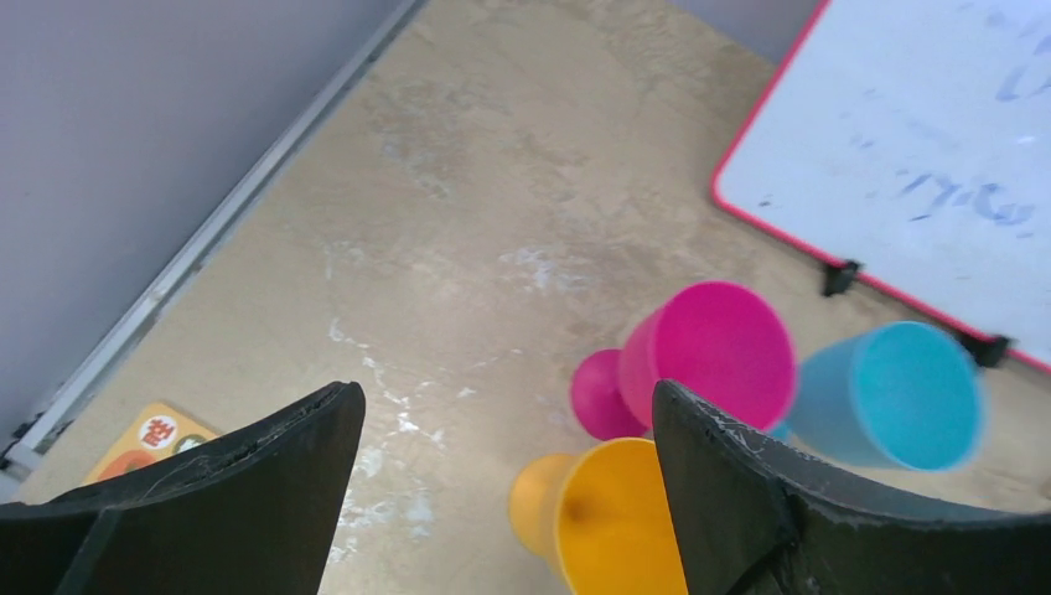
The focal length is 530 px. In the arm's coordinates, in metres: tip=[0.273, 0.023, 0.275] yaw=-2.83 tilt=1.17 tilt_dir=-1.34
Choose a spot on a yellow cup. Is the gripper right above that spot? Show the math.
Yellow cup: at (589, 515)
Where the gripper would land: (453, 450)
Offset right in the picture ~ 0.085 m
Offset up in the picture ~ -0.043 m
Picture right, in the arm's axes = (cos(yaw), sin(yaw)) = (cos(-2.83), sin(-2.83)) = (-0.952, -0.307)
Picture up, in the arm's axes = (-sin(yaw), cos(yaw)) = (0.307, -0.952)
Move = offset right * picture right + offset up * picture up = 0.085 * (-0.952, -0.307) + (-0.043) * (0.307, -0.952) = (-0.094, 0.015) m
New position = tip + move = (0.273, 0.023) + (-0.094, 0.015) = (0.179, 0.038) m
Length of the move = sqrt((-0.094)**2 + 0.015**2) = 0.095 m
Lined up (within 0.02 m)? 0.095 >= 0.02, so no
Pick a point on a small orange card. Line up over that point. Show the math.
Small orange card: at (165, 433)
Where the gripper would land: (453, 450)
Offset right in the picture ~ -0.192 m
Offset up in the picture ~ 0.007 m
Picture right, in the arm's axes = (cos(yaw), sin(yaw)) = (cos(-2.83), sin(-2.83)) = (-0.952, -0.307)
Picture up, in the arm's axes = (-sin(yaw), cos(yaw)) = (0.307, -0.952)
Move = offset right * picture right + offset up * picture up = -0.192 * (-0.952, -0.307) + 0.007 * (0.307, -0.952) = (0.185, 0.052) m
New position = tip + move = (0.273, 0.023) + (0.185, 0.052) = (0.458, 0.075) m
Length of the move = sqrt(0.185**2 + 0.052**2) = 0.192 m
Lined up before moving (within 0.02 m)? 0.192 >= 0.02, so no
